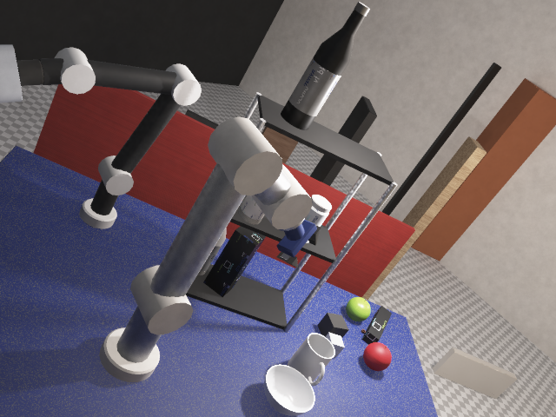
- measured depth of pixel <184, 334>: 1.36 m
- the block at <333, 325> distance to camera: 1.60 m
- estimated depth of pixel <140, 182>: 2.07 m
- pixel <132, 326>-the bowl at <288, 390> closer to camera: pixel <132, 326>
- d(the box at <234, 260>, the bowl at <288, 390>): 0.36 m
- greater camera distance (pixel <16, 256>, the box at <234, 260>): the box at <234, 260>
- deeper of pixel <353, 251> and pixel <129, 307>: pixel <353, 251>
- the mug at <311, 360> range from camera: 1.39 m
